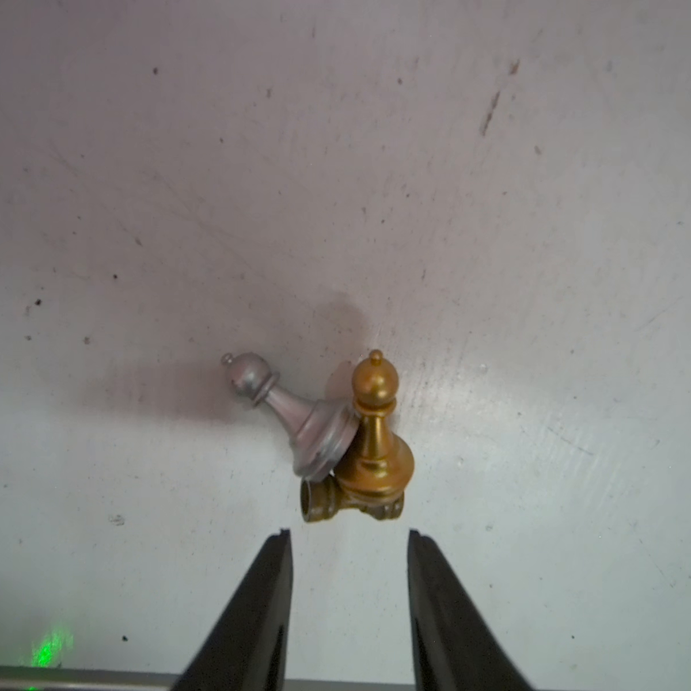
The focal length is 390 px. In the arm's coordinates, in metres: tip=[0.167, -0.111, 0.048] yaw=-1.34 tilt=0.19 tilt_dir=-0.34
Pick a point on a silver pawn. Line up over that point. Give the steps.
Silver pawn: at (323, 423)
Where the gripper would land: (339, 499)
Error right in the image ≈ -0.004 m
Error up in the image ≈ 0.023 m
Image right, in the arm's axes = (cos(yaw), sin(yaw)) = (cos(-1.34), sin(-1.34)) = (0.229, -0.973)
Image up, in the arm's axes = (-sin(yaw), cos(yaw)) = (0.973, 0.229)
Move = error right * image right + error up * image up = -0.004 * (0.229, -0.973) + 0.023 * (0.973, 0.229) = (0.021, 0.009) m
Target = tip + move = (0.167, -0.111) + (0.021, 0.009) = (0.188, -0.102) m
Distance to move = sqrt(0.021^2 + 0.009^2) = 0.023 m
Lined up before the move (within 0.02 m)? 0.023 >= 0.02, so no
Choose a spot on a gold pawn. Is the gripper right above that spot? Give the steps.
Gold pawn: at (372, 473)
Where the gripper would land: (339, 499)
Error right in the image ≈ 0.009 m
Error up in the image ≈ 0.011 m
Image right, in the arm's axes = (cos(yaw), sin(yaw)) = (cos(-1.34), sin(-1.34)) = (0.229, -0.973)
Image up, in the arm's axes = (-sin(yaw), cos(yaw)) = (0.973, 0.229)
Move = error right * image right + error up * image up = 0.009 * (0.229, -0.973) + 0.011 * (0.973, 0.229) = (0.013, -0.006) m
Target = tip + move = (0.167, -0.111) + (0.013, -0.006) = (0.180, -0.117) m
Distance to move = sqrt(0.013^2 + (-0.006)^2) = 0.014 m
Lined up (within 0.02 m)? 0.014 < 0.02, so yes
